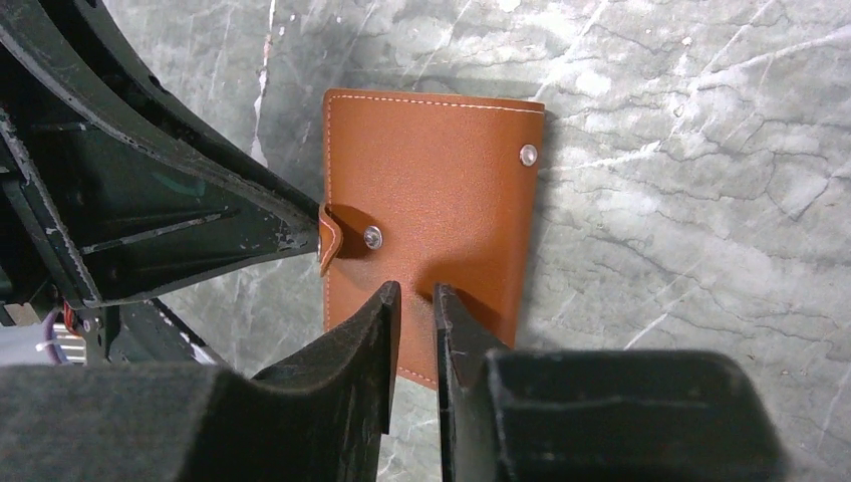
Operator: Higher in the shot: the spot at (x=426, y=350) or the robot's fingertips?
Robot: In the shot, the robot's fingertips appear higher than the spot at (x=426, y=350).
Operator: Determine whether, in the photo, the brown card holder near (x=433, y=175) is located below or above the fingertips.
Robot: The brown card holder near (x=433, y=175) appears above the fingertips in the photo.
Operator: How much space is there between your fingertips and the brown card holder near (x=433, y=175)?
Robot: Around 4.0 cm, I'd say.
